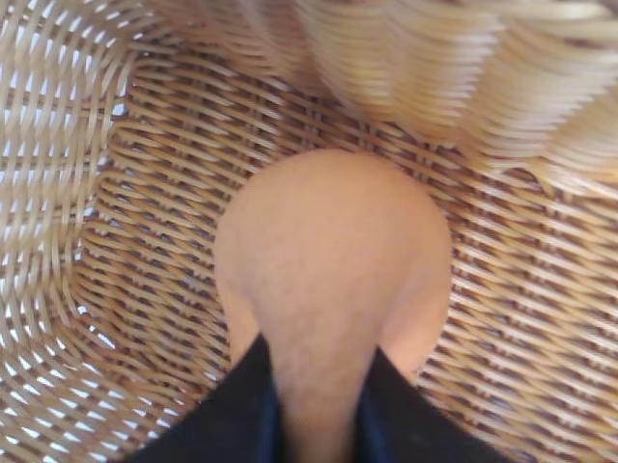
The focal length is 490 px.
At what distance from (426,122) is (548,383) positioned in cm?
9.4

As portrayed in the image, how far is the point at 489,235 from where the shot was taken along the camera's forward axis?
16.3cm

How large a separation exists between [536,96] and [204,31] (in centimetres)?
10.4

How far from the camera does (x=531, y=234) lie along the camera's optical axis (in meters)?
0.160

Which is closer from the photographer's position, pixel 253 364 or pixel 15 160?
pixel 253 364

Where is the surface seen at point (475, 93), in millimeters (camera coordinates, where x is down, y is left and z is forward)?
(-32, -37, 117)

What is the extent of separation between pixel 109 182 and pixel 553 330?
167mm

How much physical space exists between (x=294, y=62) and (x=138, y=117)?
2.85 inches

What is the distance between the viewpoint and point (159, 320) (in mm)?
192

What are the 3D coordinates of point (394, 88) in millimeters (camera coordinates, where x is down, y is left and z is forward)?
(-38, -20, 134)

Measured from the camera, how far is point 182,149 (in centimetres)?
18.3

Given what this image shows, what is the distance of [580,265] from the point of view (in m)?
0.158

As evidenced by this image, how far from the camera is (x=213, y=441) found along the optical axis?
2.67 inches

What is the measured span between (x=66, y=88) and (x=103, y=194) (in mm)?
41

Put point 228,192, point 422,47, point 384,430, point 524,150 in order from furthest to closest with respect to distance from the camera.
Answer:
point 228,192 → point 524,150 → point 422,47 → point 384,430

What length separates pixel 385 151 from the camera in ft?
0.545

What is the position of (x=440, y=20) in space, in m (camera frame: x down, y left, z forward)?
(-0.039, -0.023, 0.094)

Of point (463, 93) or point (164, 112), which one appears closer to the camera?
point (463, 93)

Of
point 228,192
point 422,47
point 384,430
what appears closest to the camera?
point 384,430

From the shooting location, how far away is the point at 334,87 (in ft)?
0.498

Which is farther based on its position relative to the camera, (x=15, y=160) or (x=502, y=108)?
(x=15, y=160)

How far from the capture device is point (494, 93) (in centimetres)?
11.4

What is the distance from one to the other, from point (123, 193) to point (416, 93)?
0.119 meters
